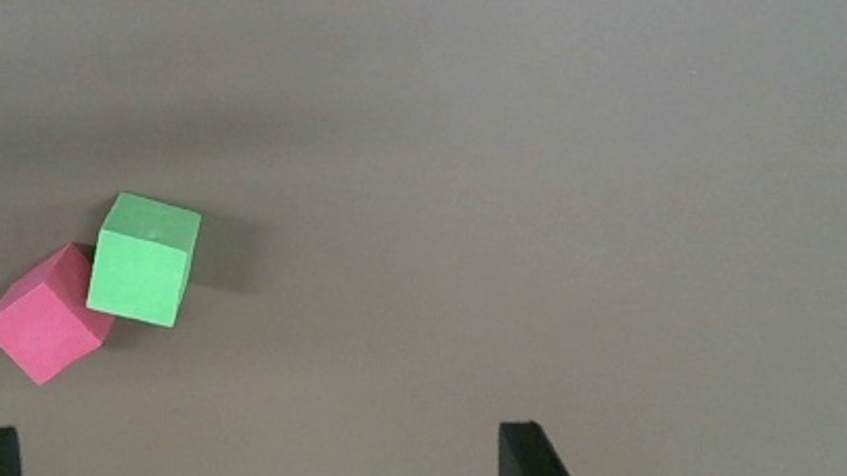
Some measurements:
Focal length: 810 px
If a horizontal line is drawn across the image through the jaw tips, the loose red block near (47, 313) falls above it.
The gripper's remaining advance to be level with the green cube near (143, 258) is 359 mm.
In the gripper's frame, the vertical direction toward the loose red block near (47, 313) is down.
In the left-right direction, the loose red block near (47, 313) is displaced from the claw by 165 mm left.
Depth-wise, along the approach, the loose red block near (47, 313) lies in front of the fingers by 370 mm.
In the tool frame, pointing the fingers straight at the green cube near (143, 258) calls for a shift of 97 mm left and 58 mm down.
